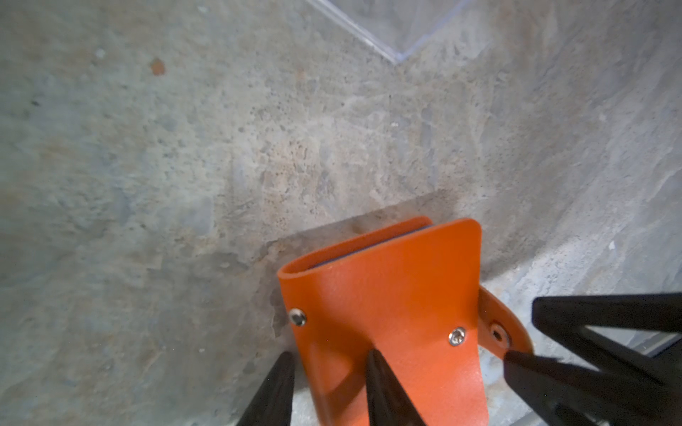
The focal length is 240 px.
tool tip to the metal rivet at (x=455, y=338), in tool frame 0.057 metres to the right / 0.001 metres up / 0.010 metres forward
